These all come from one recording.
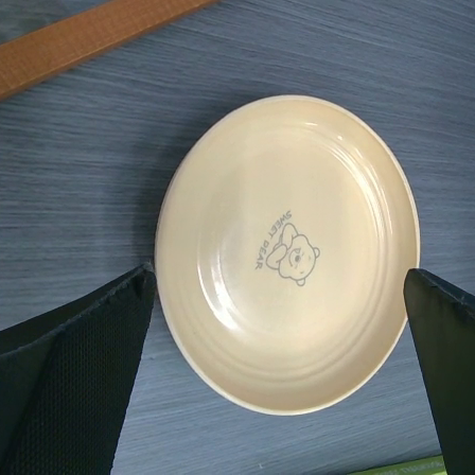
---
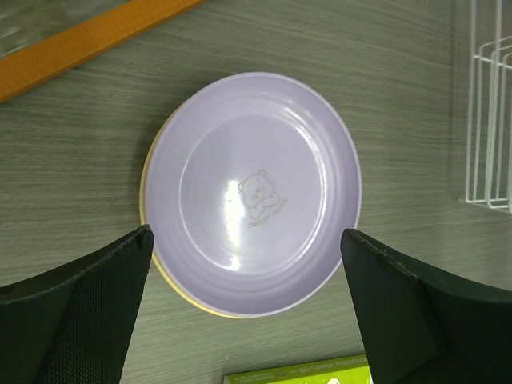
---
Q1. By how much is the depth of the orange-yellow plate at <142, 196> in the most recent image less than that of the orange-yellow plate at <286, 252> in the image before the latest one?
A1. 6.6 centimetres

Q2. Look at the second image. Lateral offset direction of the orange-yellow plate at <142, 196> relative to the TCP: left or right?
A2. Left

